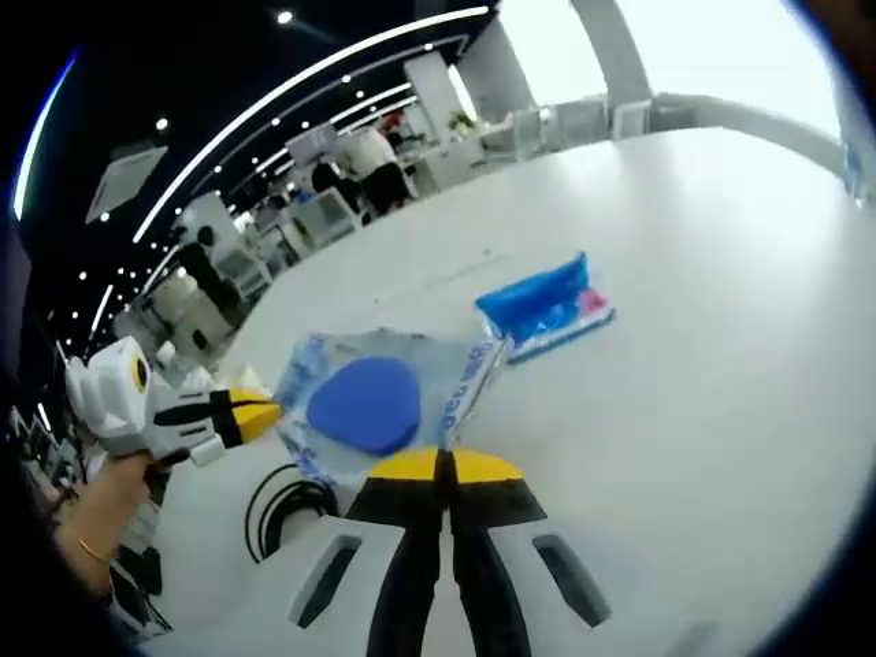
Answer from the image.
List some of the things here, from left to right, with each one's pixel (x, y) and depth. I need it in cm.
1. black coiled cable: [299, 496], 21.8 cm
2. white office chair: [326, 218], 214.8 cm
3. blue oval object: [370, 404], 18.7 cm
4. green potted plant: [460, 122], 255.9 cm
5. blue tissue pack: [539, 312], 28.3 cm
6. white office chair: [585, 122], 159.3 cm
7. white office chair: [630, 119], 79.3 cm

